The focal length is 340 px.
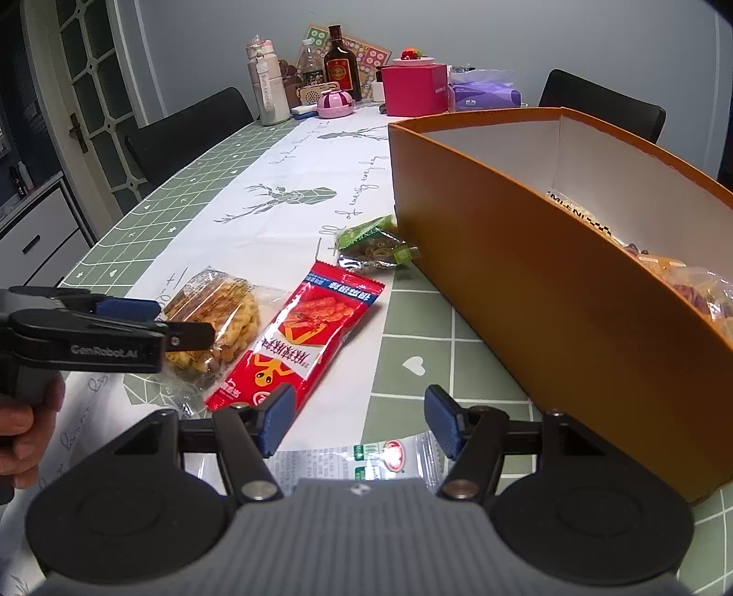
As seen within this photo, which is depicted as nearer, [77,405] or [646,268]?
[646,268]

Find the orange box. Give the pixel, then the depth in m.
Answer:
[527, 257], 0.149 m

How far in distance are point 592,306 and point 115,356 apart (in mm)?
214

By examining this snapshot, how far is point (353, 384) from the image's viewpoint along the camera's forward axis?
0.211 meters

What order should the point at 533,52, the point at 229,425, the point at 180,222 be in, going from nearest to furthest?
the point at 229,425 → the point at 180,222 → the point at 533,52

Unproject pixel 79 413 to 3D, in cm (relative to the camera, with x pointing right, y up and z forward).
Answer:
(-24.4, -9.0, 20.9)

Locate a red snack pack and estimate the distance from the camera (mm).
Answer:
(298, 344), 225 mm

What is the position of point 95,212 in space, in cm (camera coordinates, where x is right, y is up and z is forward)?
(-156.0, 55.6, 148.9)

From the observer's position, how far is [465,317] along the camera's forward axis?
9.19 inches

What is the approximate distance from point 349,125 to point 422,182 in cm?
54.0

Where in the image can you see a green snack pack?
(376, 245)

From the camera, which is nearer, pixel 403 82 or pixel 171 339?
pixel 171 339

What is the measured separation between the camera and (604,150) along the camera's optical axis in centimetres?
25.0

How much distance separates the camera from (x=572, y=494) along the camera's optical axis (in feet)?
0.155

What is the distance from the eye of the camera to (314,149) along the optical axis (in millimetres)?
566

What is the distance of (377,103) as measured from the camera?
834 millimetres

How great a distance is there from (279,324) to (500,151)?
0.251 metres

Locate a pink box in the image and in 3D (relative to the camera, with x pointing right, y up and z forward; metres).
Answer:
(412, 90), at (0.106, 0.465, 0.621)

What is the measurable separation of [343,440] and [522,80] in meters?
1.058

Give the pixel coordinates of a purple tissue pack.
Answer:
[486,94]

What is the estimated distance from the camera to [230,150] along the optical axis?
2.213 feet

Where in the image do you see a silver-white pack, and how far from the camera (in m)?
(367, 461), 0.162 m

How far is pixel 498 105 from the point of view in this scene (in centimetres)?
59.7
